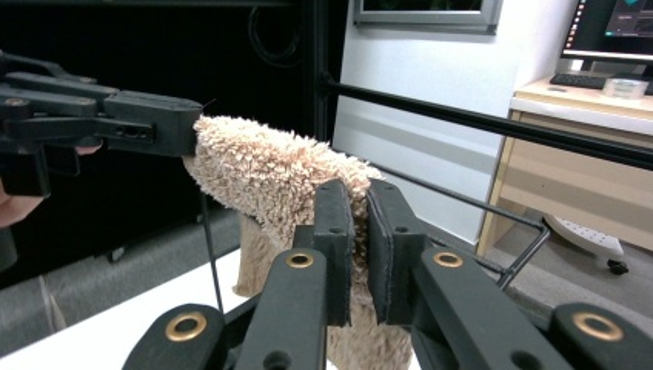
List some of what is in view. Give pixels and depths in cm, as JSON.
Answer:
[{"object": "towel", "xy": [270, 174], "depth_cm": 13.7}]

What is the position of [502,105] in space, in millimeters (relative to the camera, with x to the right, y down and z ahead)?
(632, -283, 1190)

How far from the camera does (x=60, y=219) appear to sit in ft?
4.15

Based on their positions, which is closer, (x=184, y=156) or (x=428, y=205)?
(x=184, y=156)

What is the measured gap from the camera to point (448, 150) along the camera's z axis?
1.40 meters

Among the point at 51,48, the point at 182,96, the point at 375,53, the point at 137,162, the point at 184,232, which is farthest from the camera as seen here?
the point at 184,232

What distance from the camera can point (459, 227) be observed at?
147.9 centimetres

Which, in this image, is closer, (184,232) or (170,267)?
(170,267)

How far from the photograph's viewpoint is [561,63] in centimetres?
141.1

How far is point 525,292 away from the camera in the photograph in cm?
131.0

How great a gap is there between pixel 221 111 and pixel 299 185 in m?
1.33

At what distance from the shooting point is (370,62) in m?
1.53

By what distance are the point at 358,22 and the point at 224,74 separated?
63.9 centimetres

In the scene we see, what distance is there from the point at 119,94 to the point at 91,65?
113.5 centimetres

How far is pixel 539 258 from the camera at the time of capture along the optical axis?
4.868 ft

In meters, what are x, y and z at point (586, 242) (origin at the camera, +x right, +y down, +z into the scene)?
(1.132, 0.253, 1.445)

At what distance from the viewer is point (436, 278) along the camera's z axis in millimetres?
62

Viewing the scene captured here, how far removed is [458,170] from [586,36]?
69.6cm
